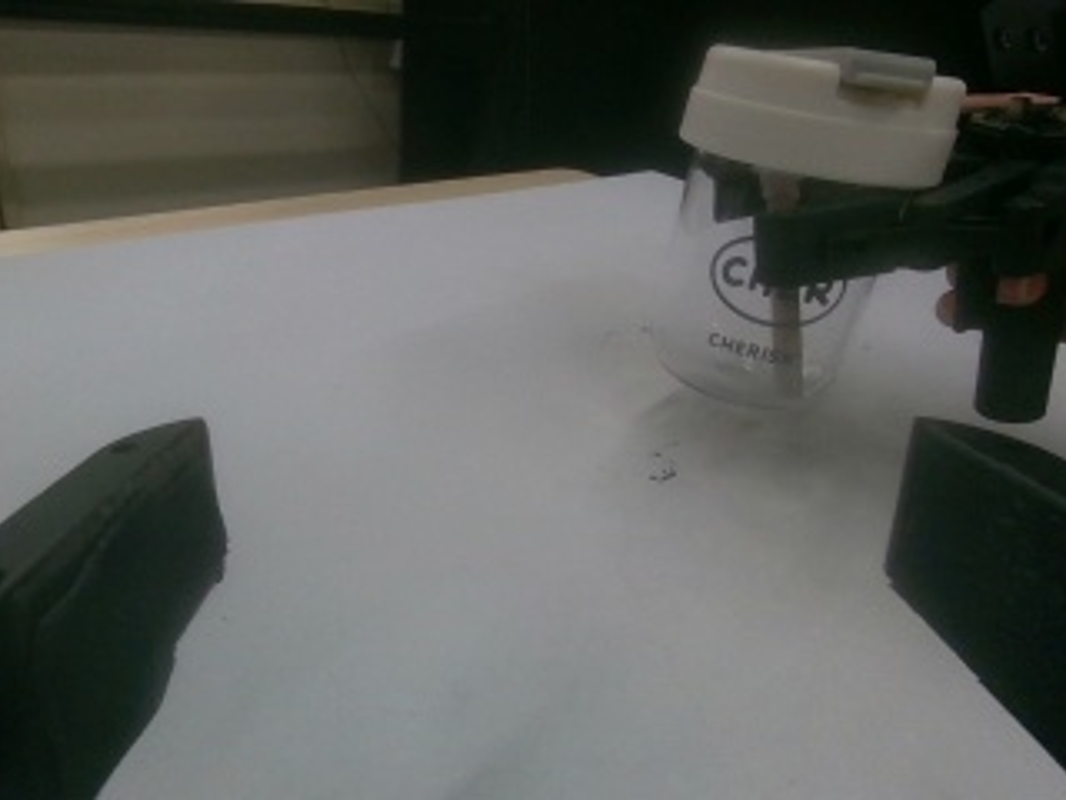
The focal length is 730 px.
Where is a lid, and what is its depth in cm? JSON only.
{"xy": [834, 115], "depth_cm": 20.4}
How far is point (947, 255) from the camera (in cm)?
20.6
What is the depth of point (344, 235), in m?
0.445
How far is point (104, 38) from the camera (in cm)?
133.6
